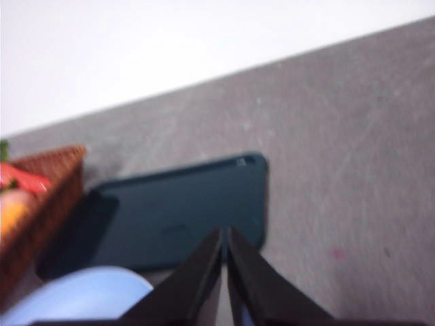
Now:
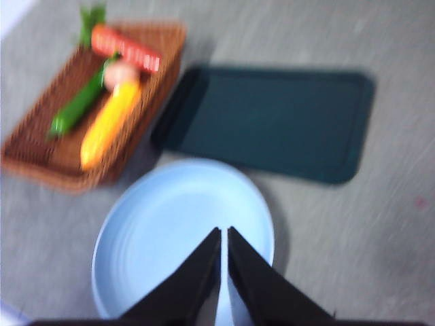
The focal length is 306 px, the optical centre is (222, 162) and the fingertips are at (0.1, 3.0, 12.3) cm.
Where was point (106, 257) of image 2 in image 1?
out of view
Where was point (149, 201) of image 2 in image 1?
out of view
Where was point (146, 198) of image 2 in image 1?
out of view
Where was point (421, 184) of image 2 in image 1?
[331, 235]
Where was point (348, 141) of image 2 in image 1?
[252, 210]
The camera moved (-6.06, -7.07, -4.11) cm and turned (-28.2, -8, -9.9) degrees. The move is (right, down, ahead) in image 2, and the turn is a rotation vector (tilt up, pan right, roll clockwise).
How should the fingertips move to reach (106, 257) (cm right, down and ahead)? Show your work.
Same point in image 1: out of view, so can't triangulate
Depth by eye ≈ 34.5 cm
Right of the camera = (x − centre x) × depth ÷ focal length = (106 − 222) × 34.5 ÷ 306 = -13.1 cm
Down from the camera = (y − centre y) × depth ÷ focal length = (257 − 162) × 34.5 ÷ 306 = 10.7 cm
From the fingertips = (right, down, depth) − fingertips = (-13.1, 10.7, 34.5) − (0.1, 3.0, 12.3) = (-13.2, 7.7, 22.2) cm
Would the fingertips close on that exact spot? no
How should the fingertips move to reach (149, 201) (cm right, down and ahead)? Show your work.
Same point in image 1: out of view, so can't triangulate
Depth by eye ≈ 37.5 cm
Right of the camera = (x − centre x) × depth ÷ focal length = (149 − 222) × 37.5 ÷ 306 = -8.9 cm
Down from the camera = (y − centre y) × depth ÷ focal length = (201 − 162) × 37.5 ÷ 306 = 4.8 cm
From the fingertips = (right, down, depth) − fingertips = (-8.9, 4.8, 37.5) − (0.1, 3.0, 12.3) = (-9.0, 1.8, 25.2) cm
Would the fingertips close on that exact spot? no
